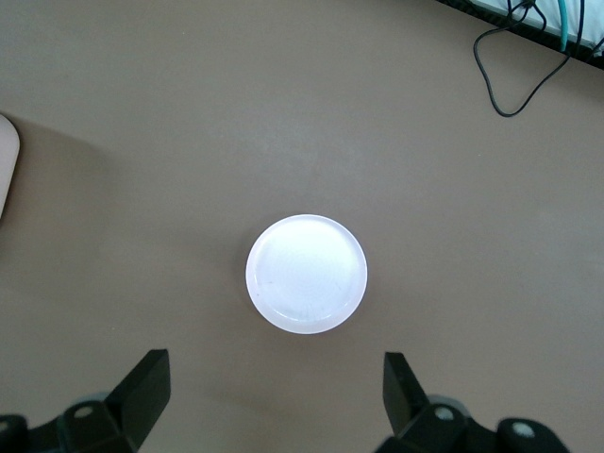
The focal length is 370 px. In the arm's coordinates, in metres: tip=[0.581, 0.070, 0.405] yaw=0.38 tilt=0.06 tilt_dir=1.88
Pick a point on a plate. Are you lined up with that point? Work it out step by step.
Plate: pixel (307, 264)
Where the gripper would land: (294, 251)
Error right in the image ~ 0.020 m
Error up in the image ~ -0.020 m
Image right, in the arm's axes = (cos(yaw), sin(yaw)) = (cos(0.38), sin(0.38)) = (0.929, 0.371)
Image up, in the arm's axes = (-sin(yaw), cos(yaw)) = (-0.371, 0.929)
Move = error right * image right + error up * image up = 0.020 * (0.929, 0.371) + (-0.020) * (-0.371, 0.929) = (0.026, -0.011) m
New position = tip + move = (0.581, 0.070) + (0.026, -0.011) = (0.607, 0.059) m
Distance to move = sqrt(0.026**2 + (-0.011)**2) = 0.028 m
Lined up (within 0.02 m)? 0.028 >= 0.02, so no
